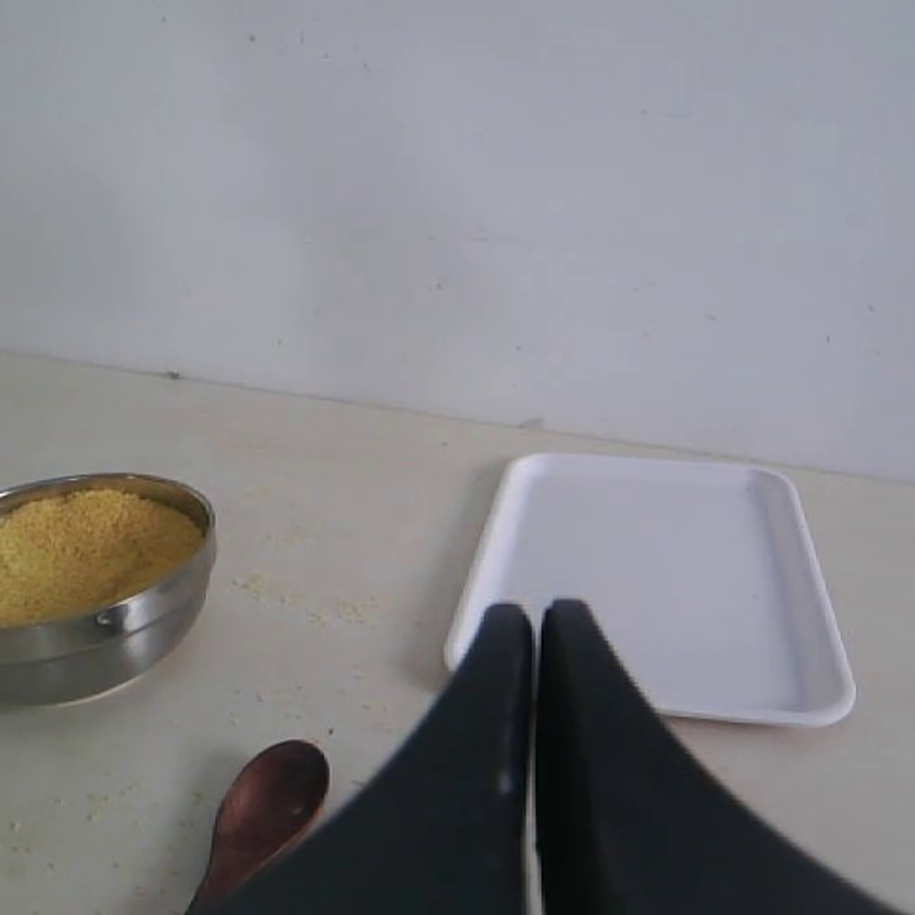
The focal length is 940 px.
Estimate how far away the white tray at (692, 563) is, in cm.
51.6
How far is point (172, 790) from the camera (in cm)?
39.5
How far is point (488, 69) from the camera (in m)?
0.630
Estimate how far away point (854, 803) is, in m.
0.395
